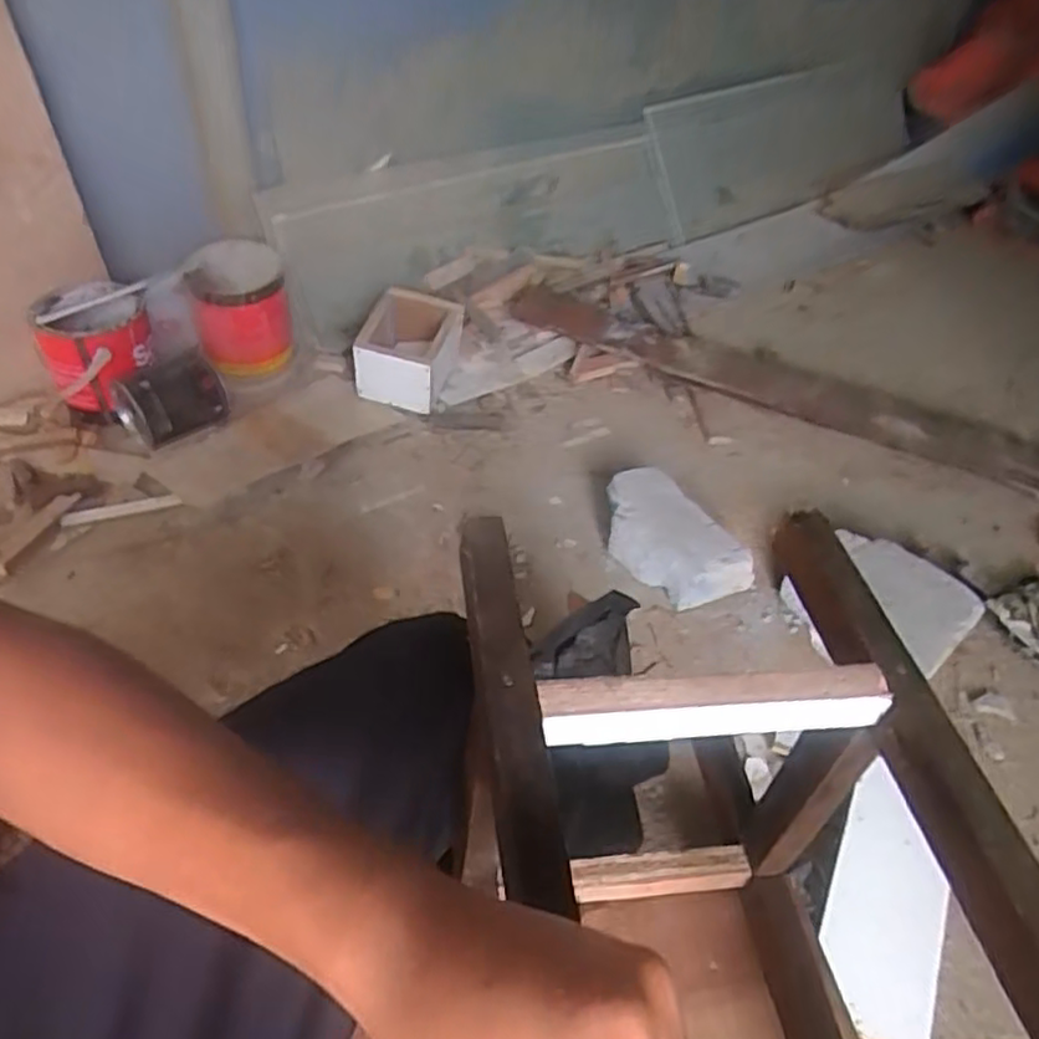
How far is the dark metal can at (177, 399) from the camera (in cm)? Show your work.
Endpoints: (118, 420), (220, 379)
Physical size ≈ 16.1 cm
Size in the image = √((220 − 118)² + (420 − 379)²) = 110 px
Focal length ≈ 780 px
Depth = focal length × physical size / size in the image = 780 × 16.1 / 110 = 114.2 cm
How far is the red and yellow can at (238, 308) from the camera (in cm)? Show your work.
Endpoints: (238, 238), (238, 377)
Physical size ≈ 22.8 cm
Size in the image = 377 − 238 = 139 px
Depth = focal length × physical size / size in the image = 780 × 22.8 / 139 = 127.9 cm
